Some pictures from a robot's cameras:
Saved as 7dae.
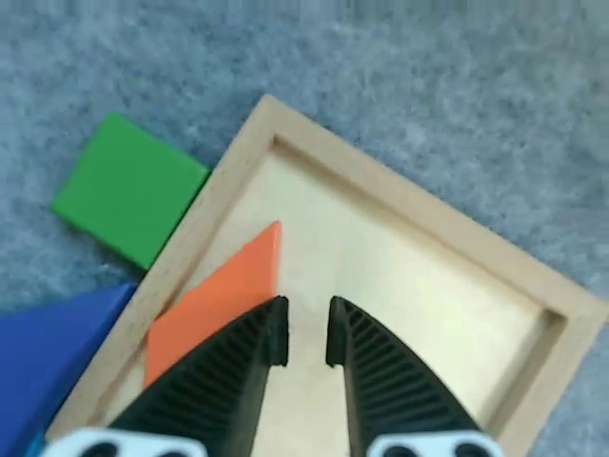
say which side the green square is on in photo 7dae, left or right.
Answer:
Left
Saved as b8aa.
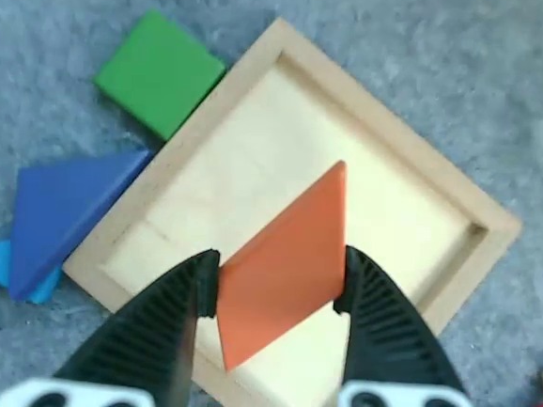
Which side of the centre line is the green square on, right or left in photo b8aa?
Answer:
Left
